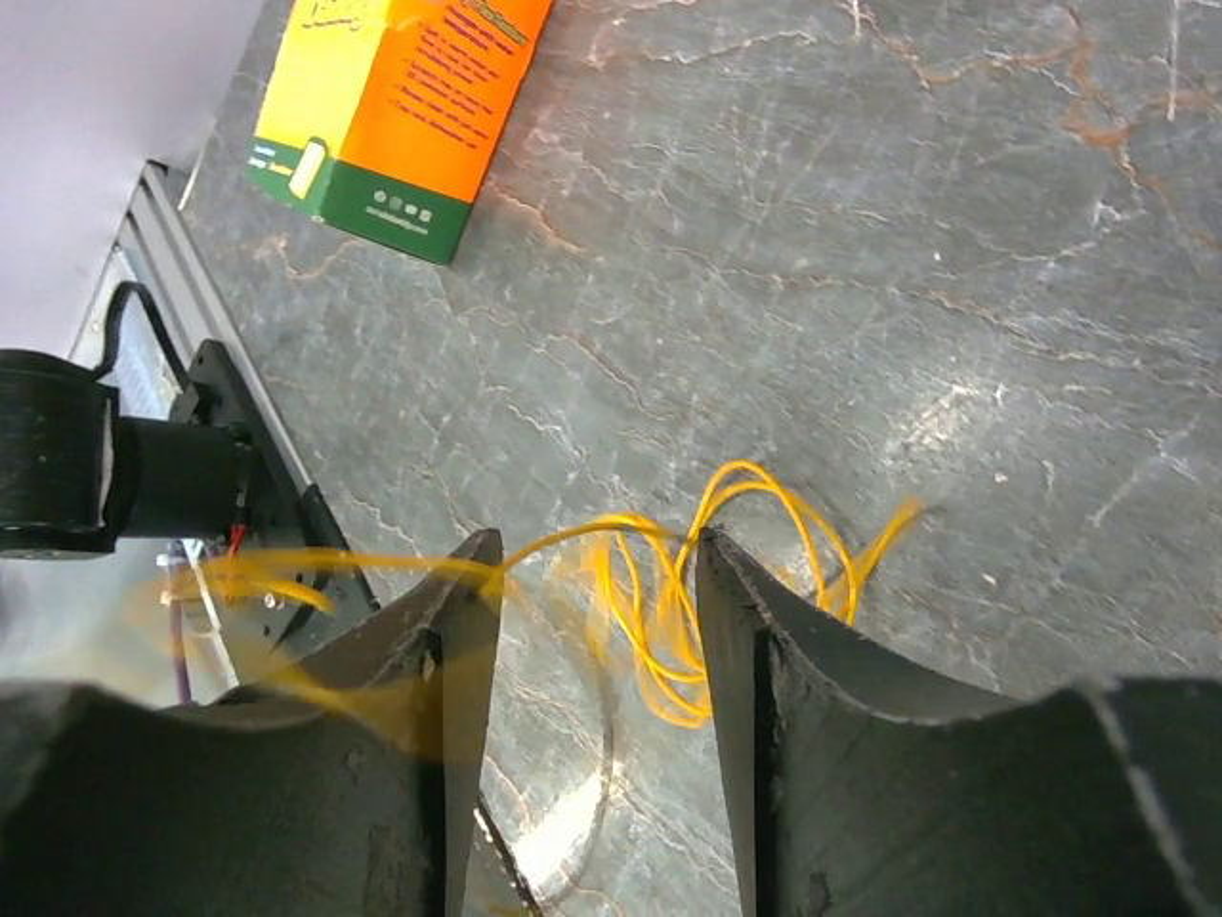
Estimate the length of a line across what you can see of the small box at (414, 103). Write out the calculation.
True span ≈ 9.5 cm
Endpoints: (278, 54), (498, 134)
Span in pixels = √((498 - 278)² + (134 - 54)²) = 234 px
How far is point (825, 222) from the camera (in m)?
0.23
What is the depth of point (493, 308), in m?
0.31
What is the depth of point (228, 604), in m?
0.42
